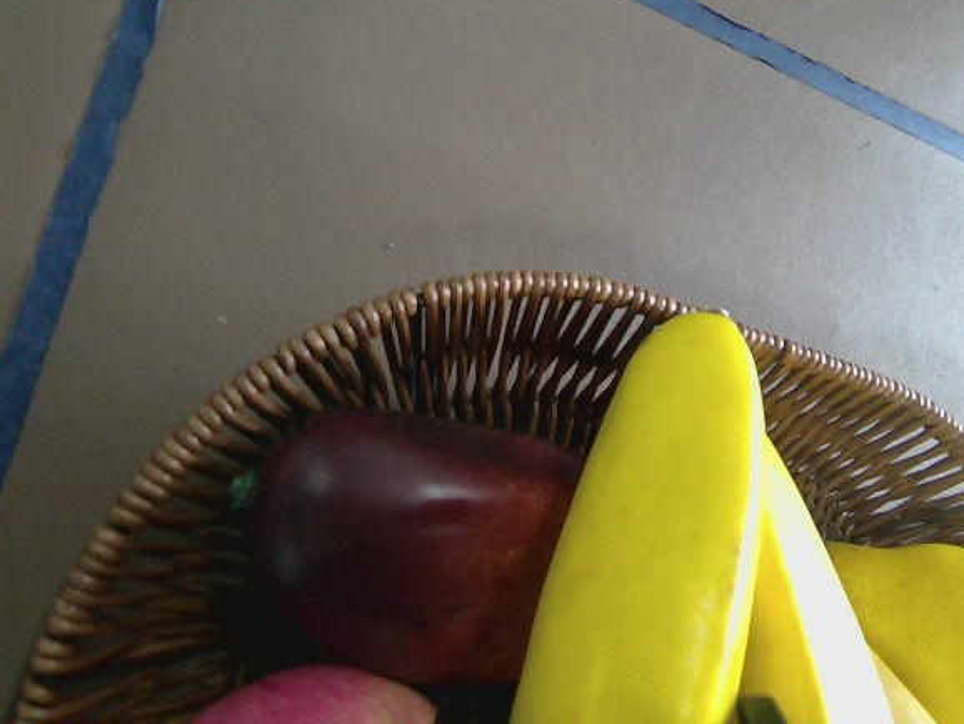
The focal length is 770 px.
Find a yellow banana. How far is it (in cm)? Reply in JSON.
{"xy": [646, 598], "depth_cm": 12.8}
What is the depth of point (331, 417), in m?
0.176
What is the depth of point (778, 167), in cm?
27.8
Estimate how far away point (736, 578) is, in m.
0.133
